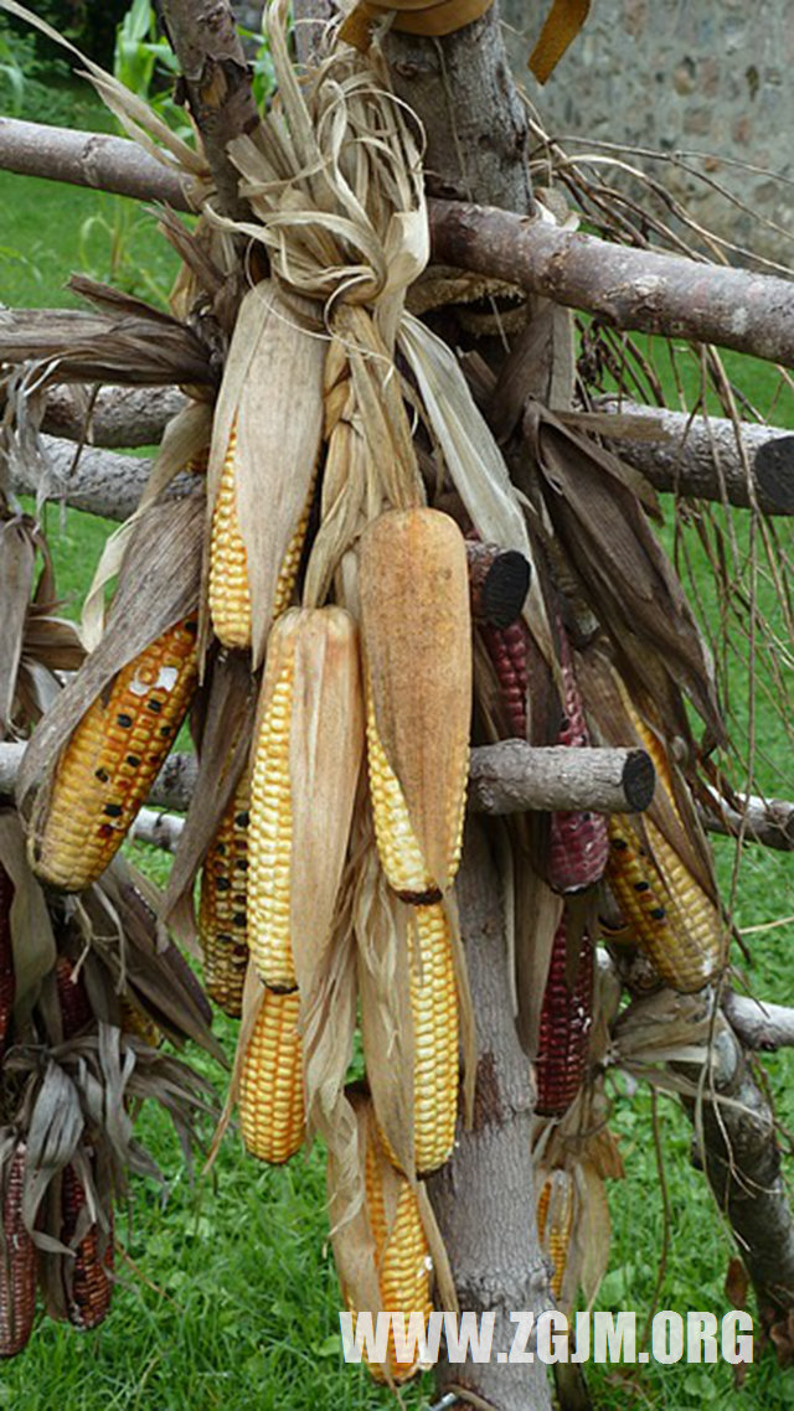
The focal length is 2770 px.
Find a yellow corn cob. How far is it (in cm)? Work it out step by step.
Location: (272, 840)
Edges: (272, 987), (288, 651)
Span in pixels = sqrt((288 - 272)^2 + (987 - 651)^2) = 336 px
Real span ≈ 15.9 cm
Depth = focal length * real span / span in pixels = 2770 * 15.9 / 336 = 131.1 cm
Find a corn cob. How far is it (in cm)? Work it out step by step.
Location: (416, 694)
Edges: (413, 511), (421, 903)
Span in pixels = sqrt((421 - 413)^2 + (903 - 511)^2) = 392 px
Real span ≈ 18.4 cm
Depth = focal length * real span / span in pixels = 2770 * 18.4 / 392 = 130.0 cm
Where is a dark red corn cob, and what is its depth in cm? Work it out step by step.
Location: (573, 827)
Edges: (560, 624), (579, 889)
Span in pixels = sqrt((579 - 560)^2 + (889 - 624)^2) = 266 px
Real span ≈ 13.6 cm
Depth = focal length * real span / span in pixels = 2770 * 13.6 / 266 = 141.6 cm
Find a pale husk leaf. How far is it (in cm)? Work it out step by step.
Location: (271, 437)
Edges: (256, 665), (276, 287)
Span in pixels = sqrt((276 - 256)^2 + (665 - 287)^2) = 379 px
Real span ≈ 18.3 cm
Depth = focal length * real span / span in pixels = 2770 * 18.3 / 379 = 133.7 cm
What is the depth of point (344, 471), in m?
1.34
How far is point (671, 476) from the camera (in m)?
1.50
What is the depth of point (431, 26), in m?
1.32
